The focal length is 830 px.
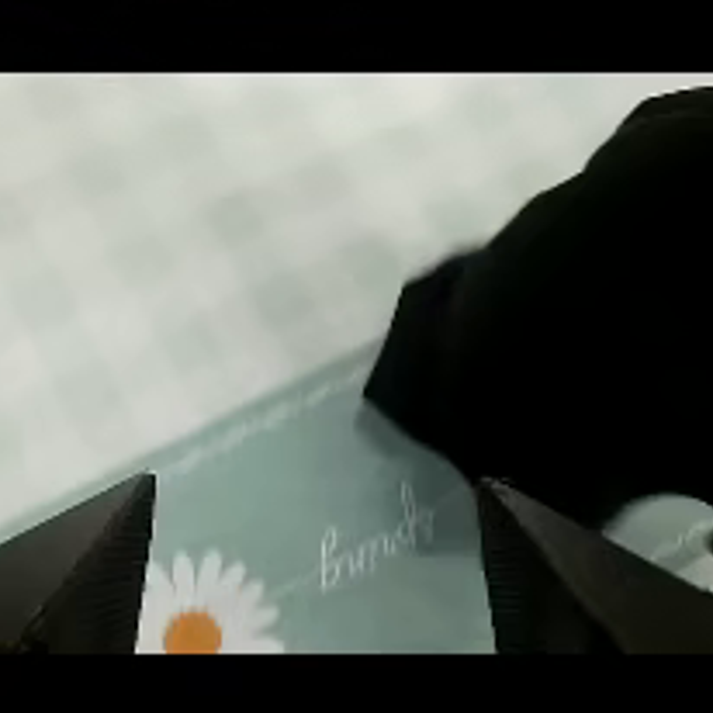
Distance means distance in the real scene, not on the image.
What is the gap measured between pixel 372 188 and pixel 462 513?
0.849 ft

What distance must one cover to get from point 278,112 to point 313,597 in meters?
0.371

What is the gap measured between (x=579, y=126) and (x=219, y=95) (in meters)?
0.298

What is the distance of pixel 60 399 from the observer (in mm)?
566

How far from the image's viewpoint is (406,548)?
58.1cm

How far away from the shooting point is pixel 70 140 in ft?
2.039

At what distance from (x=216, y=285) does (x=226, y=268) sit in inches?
0.62

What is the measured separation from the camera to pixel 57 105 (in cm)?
62.7

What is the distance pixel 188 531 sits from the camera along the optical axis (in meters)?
0.558

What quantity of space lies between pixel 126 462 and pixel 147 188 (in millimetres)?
207

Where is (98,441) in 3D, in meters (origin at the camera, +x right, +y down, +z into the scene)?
(-0.177, 0.058, 0.563)

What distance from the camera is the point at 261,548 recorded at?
56.3cm

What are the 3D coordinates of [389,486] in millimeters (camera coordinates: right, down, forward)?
(23, 92, 590)

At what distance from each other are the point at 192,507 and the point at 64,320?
0.161 metres

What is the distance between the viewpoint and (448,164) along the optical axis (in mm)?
673

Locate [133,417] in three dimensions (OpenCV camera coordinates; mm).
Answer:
(-155, 42, 572)

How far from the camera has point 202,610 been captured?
54.5cm

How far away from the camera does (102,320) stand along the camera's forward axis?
1.923ft
